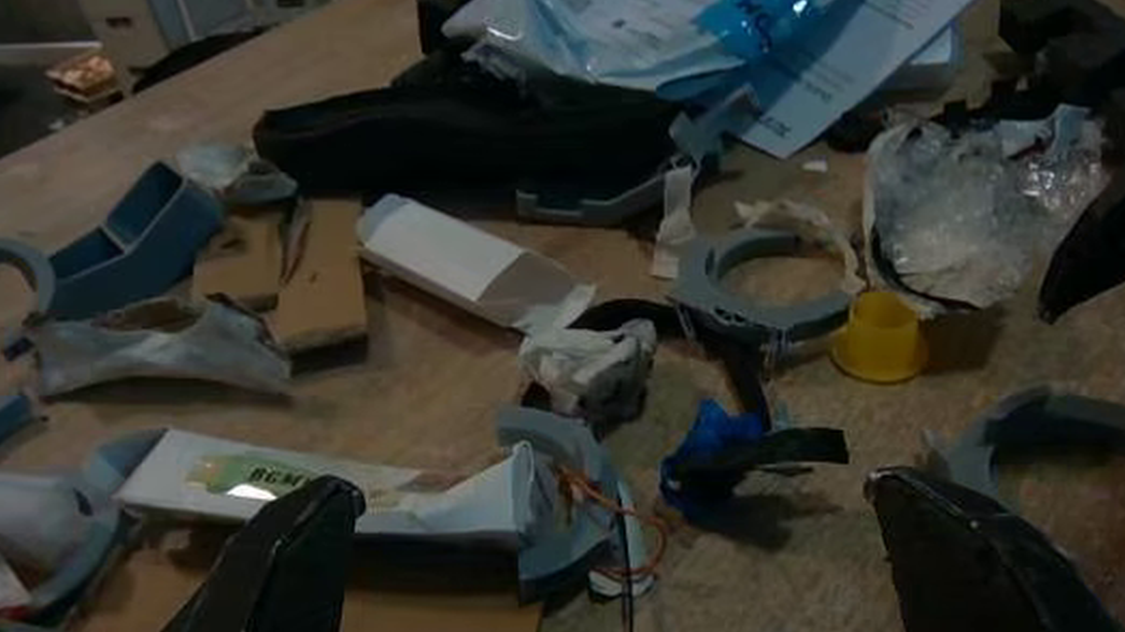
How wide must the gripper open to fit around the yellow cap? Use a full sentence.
For the yellow cap, the width is 2.7 cm.
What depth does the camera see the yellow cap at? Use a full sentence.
Relative to the camera, the yellow cap sits at a depth of 28.1 cm.
